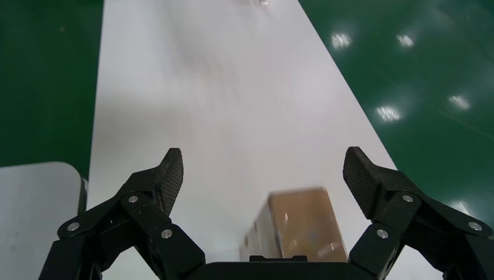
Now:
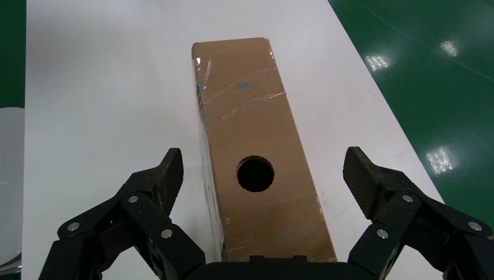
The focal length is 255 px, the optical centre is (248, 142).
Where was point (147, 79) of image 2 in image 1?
[191, 167]
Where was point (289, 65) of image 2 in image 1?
[316, 158]
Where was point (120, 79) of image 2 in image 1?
hidden
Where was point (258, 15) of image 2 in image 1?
[287, 110]
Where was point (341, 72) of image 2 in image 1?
hidden
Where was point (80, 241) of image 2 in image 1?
on the gripper
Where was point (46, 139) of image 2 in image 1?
hidden
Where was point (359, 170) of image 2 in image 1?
on the gripper
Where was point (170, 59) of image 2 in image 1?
[212, 149]
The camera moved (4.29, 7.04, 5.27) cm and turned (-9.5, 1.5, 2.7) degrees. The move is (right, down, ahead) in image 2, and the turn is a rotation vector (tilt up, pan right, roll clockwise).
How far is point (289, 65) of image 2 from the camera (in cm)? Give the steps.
Same point in image 1: (316, 158)
Lens distortion: small
Without the rotation = (316, 158) rotated by (9.5, -1.5, -2.7) degrees = (309, 113)
Disparity in y = 113 - 65 = 48 px
Pixels from centre = 113 - 142 = -29 px
Depth = (focal length · move down - pixels from centre · move ahead) / disparity = (255 · 7.04 - (-29) · 5.27) / 48 = (1795.2 - (-152.83)) / 48 = 1948.03 / 48 = 40.6 cm
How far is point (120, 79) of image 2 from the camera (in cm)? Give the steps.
Same point in image 1: hidden, so can't triangulate
Depth by eye ≈ 37.6 cm
